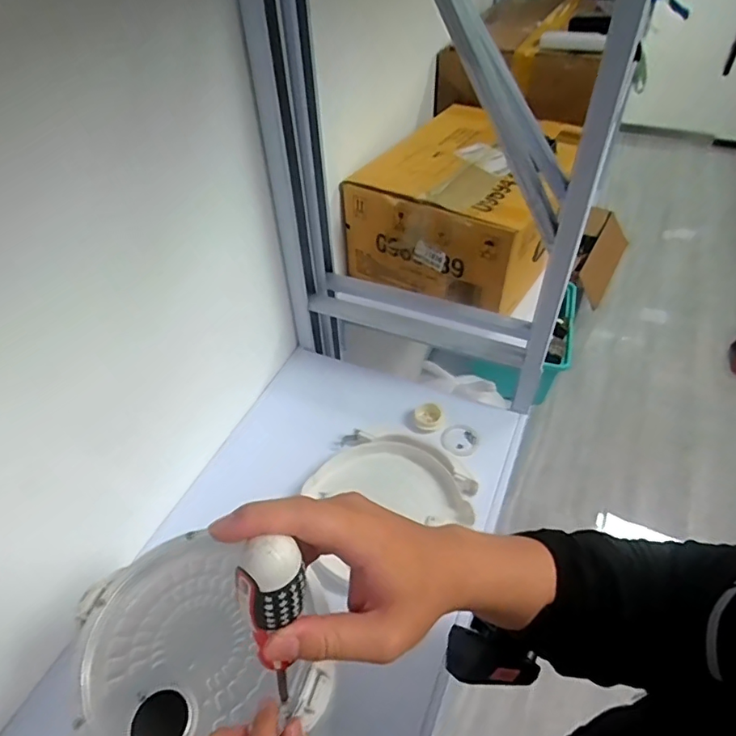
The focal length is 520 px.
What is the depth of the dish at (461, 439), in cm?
78.4
